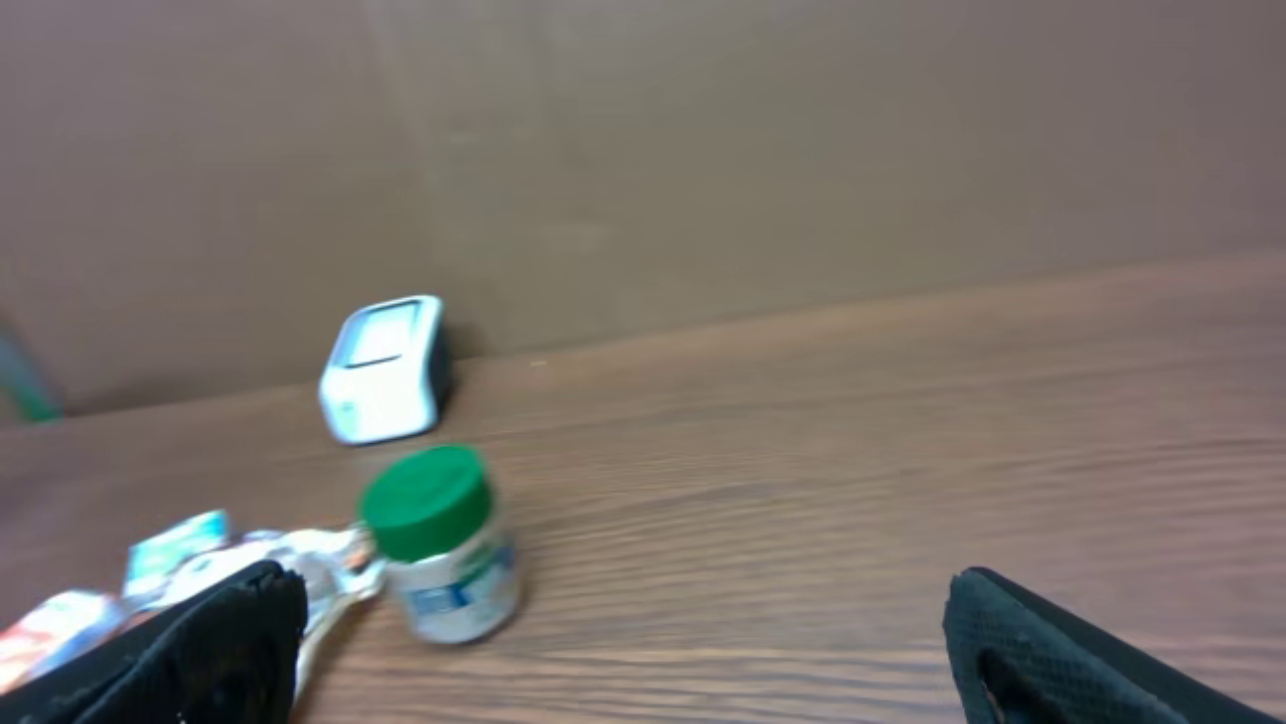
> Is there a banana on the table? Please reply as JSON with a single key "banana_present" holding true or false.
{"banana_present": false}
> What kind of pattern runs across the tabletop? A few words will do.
streaky brown wood grain
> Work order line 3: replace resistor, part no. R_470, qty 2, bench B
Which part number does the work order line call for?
The work order line calls for part number R_470.
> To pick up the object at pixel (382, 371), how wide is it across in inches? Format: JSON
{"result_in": 4}
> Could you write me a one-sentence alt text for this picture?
A gripper's two dark fingers reach over a table holding a small container, a white device and some crinkly packaging.
